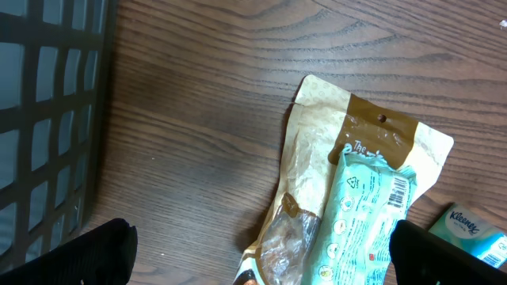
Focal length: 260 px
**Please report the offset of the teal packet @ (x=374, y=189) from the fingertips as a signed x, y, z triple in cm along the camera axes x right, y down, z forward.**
(9.7, 0.4, 11.1)

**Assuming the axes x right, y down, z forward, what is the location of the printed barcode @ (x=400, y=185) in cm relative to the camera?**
(12.2, 3.6, 21.5)

